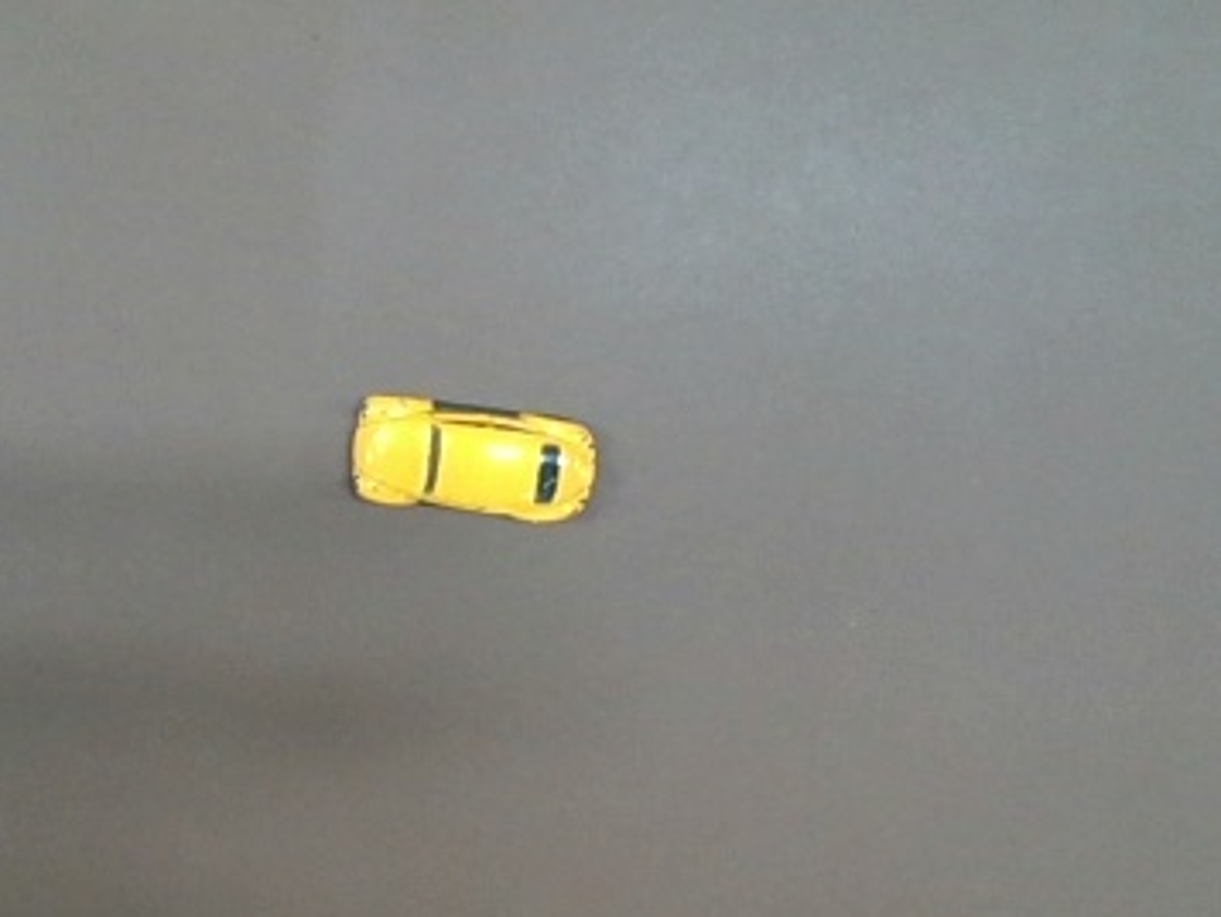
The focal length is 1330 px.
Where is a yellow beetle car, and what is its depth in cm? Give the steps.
Location: (422, 453)
Edges: (352, 445), (594, 474)
Size in pixels = sqrt((594 - 352)^2 + (474 - 445)^2) = 244 px
Real size ≈ 10.4 cm
Distance from the camera = focal length * real size / size in pixels = 1330 * 10.4 / 244 = 56.7 cm
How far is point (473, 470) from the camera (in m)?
0.558
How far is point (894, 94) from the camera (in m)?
0.556
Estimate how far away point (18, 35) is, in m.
0.567
